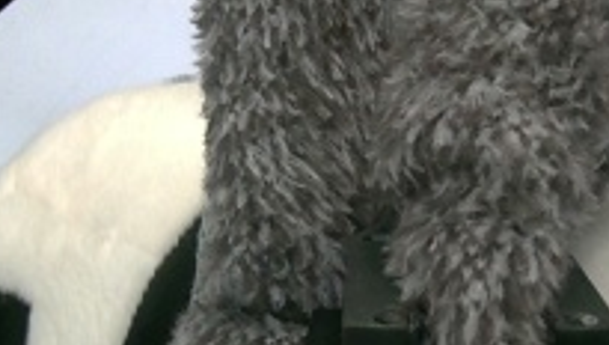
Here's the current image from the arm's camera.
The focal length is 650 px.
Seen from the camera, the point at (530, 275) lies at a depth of 0.075 meters.
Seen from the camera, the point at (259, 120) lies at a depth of 0.100 meters.
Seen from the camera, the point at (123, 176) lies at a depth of 0.202 meters.
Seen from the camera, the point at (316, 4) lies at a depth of 0.101 meters.
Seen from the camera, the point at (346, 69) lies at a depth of 0.099 meters.
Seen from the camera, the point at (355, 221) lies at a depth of 0.097 meters.
